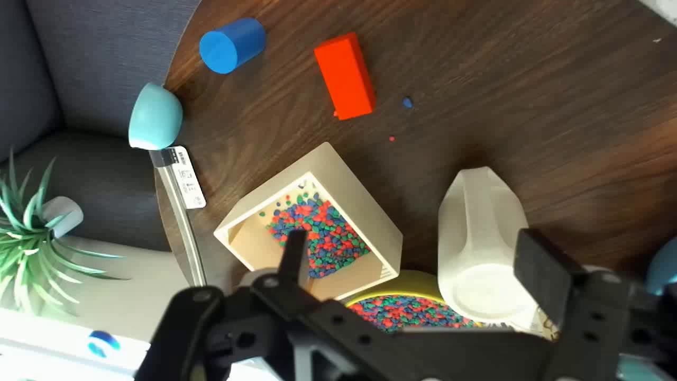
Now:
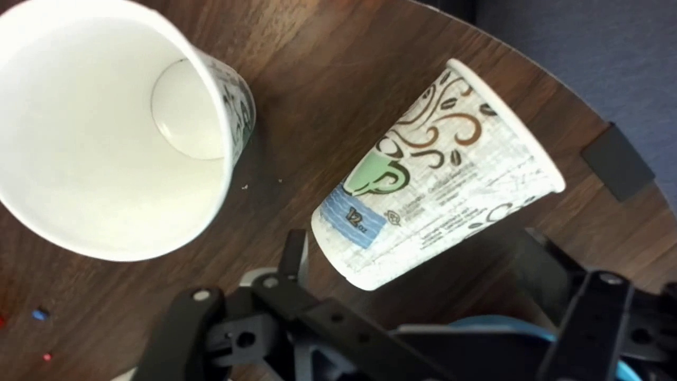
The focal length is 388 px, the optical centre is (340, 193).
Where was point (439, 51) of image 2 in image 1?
out of view
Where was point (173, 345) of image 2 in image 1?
on the gripper
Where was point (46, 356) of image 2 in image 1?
[391, 138]
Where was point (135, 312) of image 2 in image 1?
[480, 124]
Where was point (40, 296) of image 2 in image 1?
[416, 87]
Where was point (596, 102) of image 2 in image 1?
out of view
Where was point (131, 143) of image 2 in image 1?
out of view
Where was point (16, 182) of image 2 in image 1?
out of view
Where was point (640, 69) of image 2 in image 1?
out of view
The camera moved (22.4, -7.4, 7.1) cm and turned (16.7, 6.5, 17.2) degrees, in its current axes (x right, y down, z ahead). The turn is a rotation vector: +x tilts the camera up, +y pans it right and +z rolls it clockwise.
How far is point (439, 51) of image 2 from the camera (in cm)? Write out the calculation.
Match in image 1: out of view, so can't triangulate
Depth: about 22.7 cm
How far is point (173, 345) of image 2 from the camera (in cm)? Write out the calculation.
Match in image 1: it moves with the camera, so can't triangulate
Depth: about 8.9 cm
